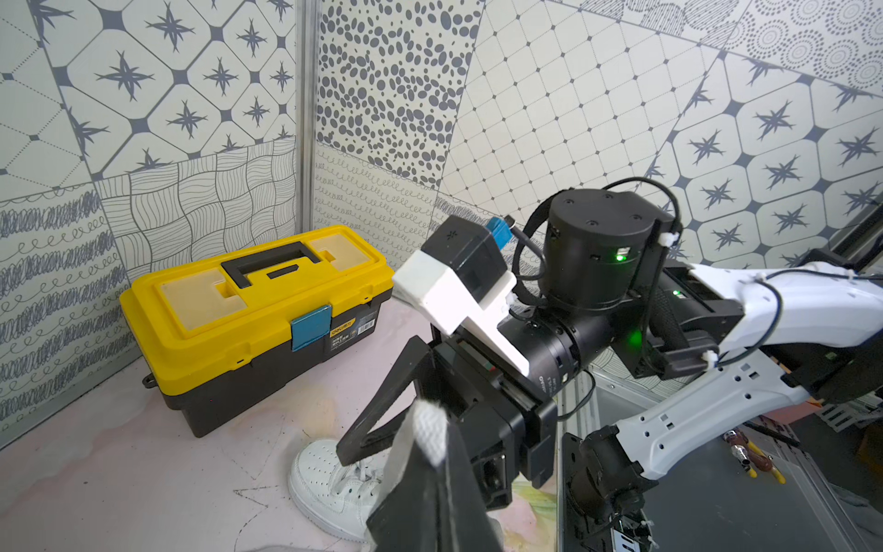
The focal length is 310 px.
Q: Do you know how wide the toolbox is?
(a) 41.7 cm (b) 11.0 cm (c) 21.4 cm
A: c
Q: I want to know how far the toolbox is from the camera.
(a) 70.8 cm (b) 22.0 cm (c) 39.5 cm
A: c
